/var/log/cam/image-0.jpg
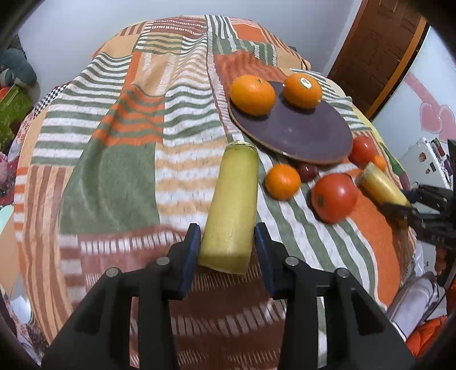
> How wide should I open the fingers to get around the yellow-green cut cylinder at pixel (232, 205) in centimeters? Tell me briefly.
The yellow-green cut cylinder at pixel (232, 205) measures 3.4 cm across.
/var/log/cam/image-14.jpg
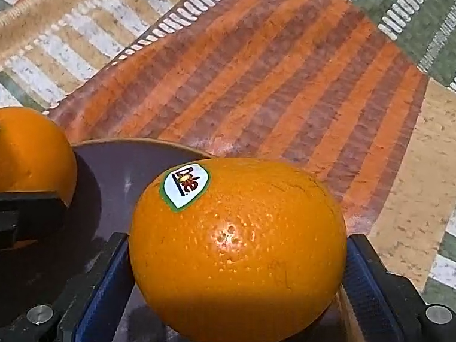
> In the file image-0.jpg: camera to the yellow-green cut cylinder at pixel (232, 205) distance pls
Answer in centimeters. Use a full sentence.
The image puts the yellow-green cut cylinder at pixel (232, 205) at a depth of 12.1 cm.
